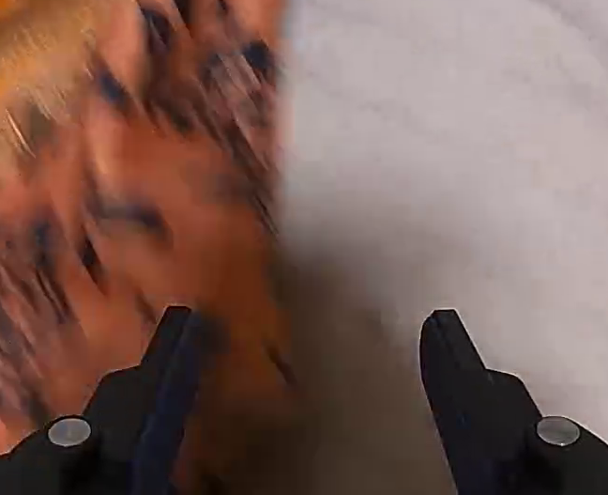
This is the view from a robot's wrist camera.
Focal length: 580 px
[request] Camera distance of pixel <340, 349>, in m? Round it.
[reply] Roughly 0.16 metres from the viewpoint.
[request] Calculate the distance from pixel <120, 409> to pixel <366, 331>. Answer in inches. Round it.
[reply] Approximately 3 inches.
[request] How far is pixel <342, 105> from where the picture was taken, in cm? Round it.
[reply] The depth is 19 centimetres.
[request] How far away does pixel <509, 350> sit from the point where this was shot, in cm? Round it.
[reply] Looks like 15 centimetres.
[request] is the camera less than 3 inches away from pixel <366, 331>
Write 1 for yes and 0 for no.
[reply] 0
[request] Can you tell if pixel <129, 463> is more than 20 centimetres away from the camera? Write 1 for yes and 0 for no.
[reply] 0
